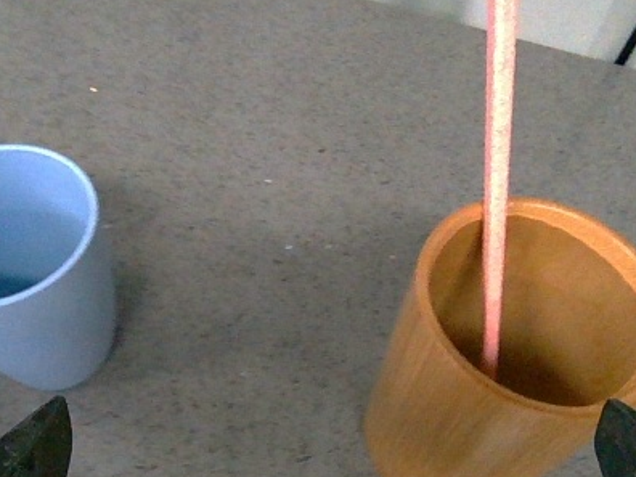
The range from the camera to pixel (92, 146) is 0.398 metres.
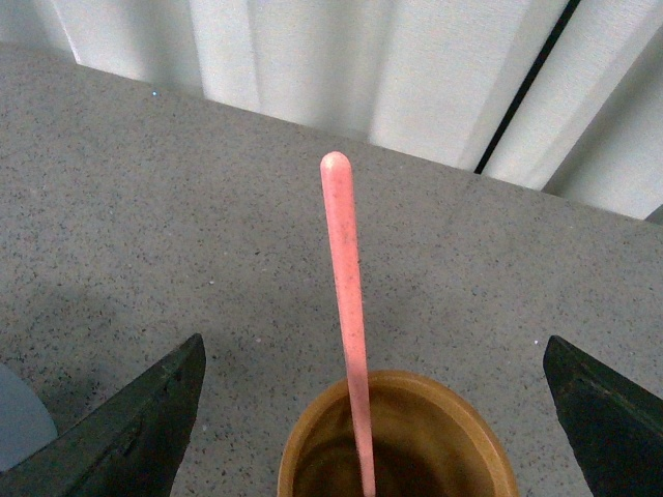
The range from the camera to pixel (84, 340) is 0.276 metres.
